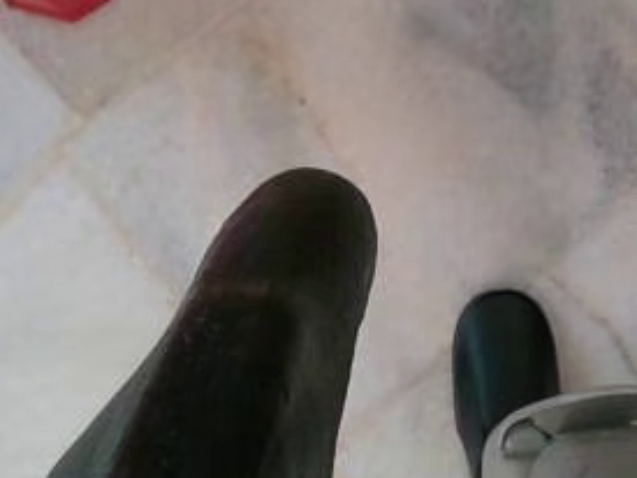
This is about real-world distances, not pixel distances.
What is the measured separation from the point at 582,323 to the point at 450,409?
10.8 centimetres

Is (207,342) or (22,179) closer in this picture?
(207,342)

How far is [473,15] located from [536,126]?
88 mm

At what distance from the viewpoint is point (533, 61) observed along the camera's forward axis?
63.3cm

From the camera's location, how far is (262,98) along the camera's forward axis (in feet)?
2.153

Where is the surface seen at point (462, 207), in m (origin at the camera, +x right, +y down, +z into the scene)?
(0.098, -0.021, 0.640)

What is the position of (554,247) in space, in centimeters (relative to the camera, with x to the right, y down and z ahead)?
(16.1, 0.6, 63.3)

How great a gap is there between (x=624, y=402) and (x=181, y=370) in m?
0.257

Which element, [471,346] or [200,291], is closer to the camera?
[200,291]

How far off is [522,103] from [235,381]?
594 mm

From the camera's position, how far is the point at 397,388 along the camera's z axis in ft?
2.120

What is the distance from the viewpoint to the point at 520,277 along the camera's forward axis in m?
0.636

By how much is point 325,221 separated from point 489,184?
0.555 metres

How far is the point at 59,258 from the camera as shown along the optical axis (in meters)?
0.674

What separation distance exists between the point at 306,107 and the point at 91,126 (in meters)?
0.145

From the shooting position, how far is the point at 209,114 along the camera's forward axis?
2.168 feet

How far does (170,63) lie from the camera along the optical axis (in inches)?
26.14

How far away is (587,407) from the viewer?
0.991ft

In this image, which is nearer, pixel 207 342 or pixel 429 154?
pixel 207 342

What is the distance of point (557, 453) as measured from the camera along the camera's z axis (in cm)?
26.0

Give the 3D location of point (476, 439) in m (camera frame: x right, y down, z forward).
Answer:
(0.099, 0.127, 0.594)
